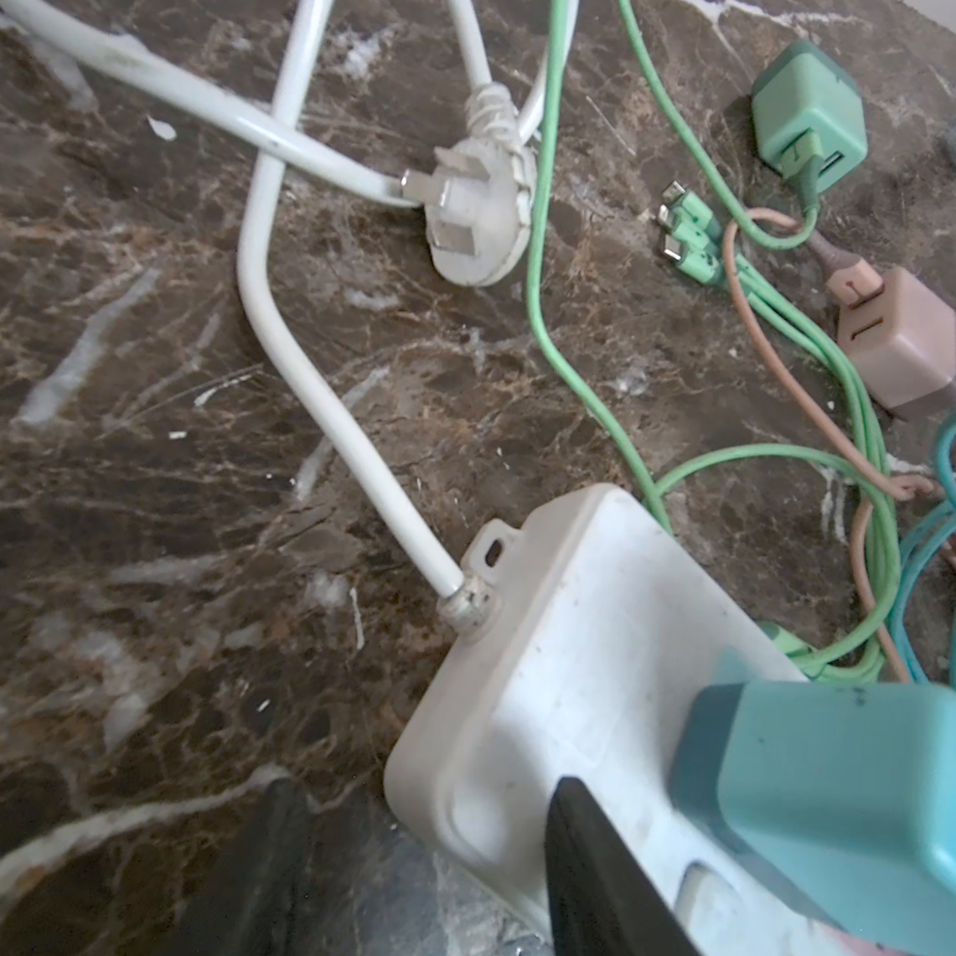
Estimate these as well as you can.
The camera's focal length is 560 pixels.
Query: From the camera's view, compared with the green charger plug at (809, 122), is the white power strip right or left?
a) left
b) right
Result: a) left
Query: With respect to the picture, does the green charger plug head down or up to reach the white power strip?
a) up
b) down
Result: b) down
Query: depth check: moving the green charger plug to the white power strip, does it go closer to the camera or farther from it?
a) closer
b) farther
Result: a) closer
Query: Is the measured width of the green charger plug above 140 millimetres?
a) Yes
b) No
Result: b) No
